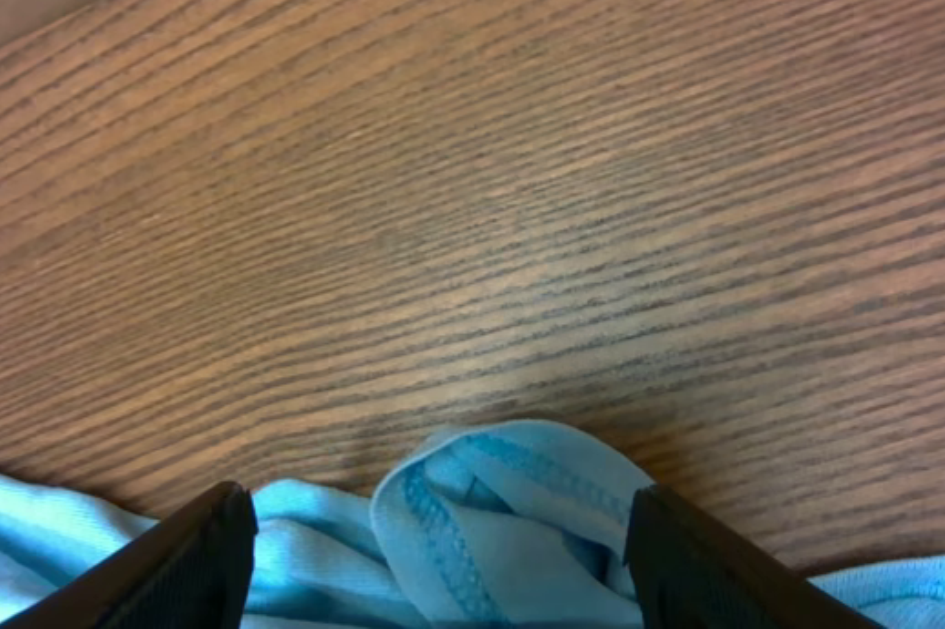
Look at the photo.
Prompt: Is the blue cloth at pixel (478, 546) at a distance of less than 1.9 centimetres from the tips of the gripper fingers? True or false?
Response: False.

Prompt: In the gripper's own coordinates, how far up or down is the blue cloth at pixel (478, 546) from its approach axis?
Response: 2.6 centimetres down.

